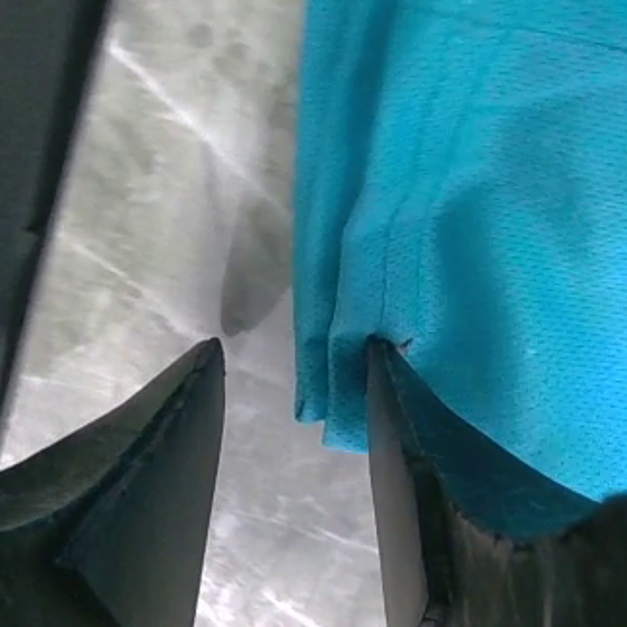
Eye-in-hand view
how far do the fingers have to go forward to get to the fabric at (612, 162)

0.8 cm

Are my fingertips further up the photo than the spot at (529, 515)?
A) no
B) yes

B)

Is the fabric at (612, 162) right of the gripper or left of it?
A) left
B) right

B)

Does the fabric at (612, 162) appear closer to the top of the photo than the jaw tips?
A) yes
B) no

A)

